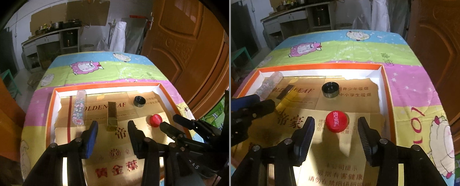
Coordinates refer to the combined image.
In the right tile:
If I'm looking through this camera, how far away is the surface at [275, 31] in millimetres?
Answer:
I'd say 1418 millimeters.
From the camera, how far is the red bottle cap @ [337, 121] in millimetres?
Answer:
It's 146 millimeters away.
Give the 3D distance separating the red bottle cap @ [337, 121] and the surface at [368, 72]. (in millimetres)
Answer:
Around 115 millimeters.
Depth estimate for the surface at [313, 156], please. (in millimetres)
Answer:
129 millimeters, roughly.
